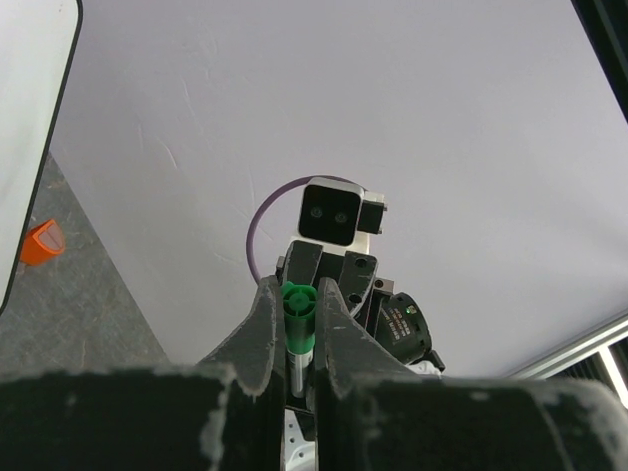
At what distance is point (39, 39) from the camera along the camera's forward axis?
31.9cm

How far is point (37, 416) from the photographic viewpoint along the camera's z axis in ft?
0.106

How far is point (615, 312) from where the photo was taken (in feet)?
2.705

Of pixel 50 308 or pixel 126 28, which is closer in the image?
pixel 50 308

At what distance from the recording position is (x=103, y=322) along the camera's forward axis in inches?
23.70

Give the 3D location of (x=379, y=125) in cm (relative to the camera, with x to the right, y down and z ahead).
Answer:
(11.5, -19.4, 76.4)

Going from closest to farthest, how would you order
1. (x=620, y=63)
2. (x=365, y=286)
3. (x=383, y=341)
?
(x=365, y=286) → (x=383, y=341) → (x=620, y=63)

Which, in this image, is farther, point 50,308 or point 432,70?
point 432,70

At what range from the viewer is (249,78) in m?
0.746

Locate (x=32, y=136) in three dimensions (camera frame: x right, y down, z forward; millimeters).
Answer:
(-228, -80, 345)

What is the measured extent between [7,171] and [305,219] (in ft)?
0.769

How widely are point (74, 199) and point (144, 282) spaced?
17.9 cm

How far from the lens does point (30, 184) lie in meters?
0.364

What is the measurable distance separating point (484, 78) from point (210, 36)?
484 millimetres

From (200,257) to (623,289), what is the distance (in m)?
0.793

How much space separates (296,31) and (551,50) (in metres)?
0.454

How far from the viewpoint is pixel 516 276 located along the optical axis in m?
0.805

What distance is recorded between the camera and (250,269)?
77.0 cm

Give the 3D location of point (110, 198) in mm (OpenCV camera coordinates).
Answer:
(-351, -64, 741)

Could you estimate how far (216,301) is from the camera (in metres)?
0.771

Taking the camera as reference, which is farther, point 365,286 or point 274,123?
point 274,123

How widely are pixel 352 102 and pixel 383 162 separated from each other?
0.118 m

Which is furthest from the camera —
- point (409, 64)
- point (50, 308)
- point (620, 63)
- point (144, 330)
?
point (620, 63)
